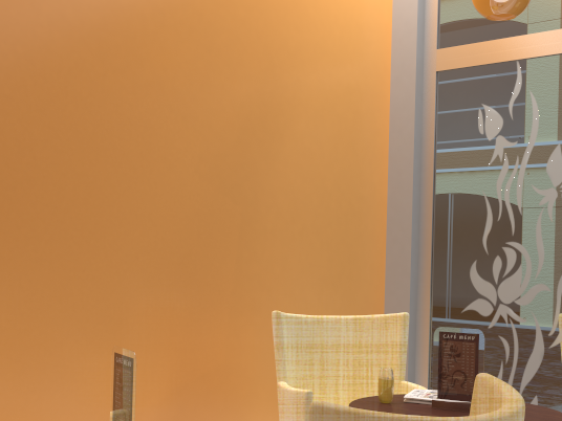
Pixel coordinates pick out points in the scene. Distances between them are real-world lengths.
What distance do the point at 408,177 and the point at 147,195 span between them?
2.03 m

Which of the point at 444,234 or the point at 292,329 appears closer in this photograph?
the point at 292,329

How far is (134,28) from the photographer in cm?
468

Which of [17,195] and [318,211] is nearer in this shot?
[17,195]

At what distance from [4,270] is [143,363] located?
94 centimetres

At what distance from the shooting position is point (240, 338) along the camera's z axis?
519cm

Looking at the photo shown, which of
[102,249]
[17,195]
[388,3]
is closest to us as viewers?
[17,195]

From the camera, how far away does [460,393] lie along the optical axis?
3.80 meters

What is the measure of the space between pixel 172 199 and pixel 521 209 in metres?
2.14

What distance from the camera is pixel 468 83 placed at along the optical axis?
5.92m

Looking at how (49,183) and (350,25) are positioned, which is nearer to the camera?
(49,183)

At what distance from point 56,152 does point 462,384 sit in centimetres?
211

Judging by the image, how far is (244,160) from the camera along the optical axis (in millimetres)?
5231

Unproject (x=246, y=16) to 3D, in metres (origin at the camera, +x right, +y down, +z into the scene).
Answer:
(-0.19, -1.09, 5.26)

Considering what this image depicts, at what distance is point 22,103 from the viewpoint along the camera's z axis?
420 cm

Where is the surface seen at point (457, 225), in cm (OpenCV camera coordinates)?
(110, 10, 591)

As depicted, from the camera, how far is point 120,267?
4582 mm

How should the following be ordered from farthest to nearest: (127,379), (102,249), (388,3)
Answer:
(388,3)
(102,249)
(127,379)

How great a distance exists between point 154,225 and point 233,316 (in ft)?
2.48

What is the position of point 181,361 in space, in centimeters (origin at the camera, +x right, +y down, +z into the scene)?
(-52, 80, 487)

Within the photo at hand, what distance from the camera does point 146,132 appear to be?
472 cm

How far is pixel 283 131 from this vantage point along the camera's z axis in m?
5.46

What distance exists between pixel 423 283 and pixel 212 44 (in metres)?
2.12
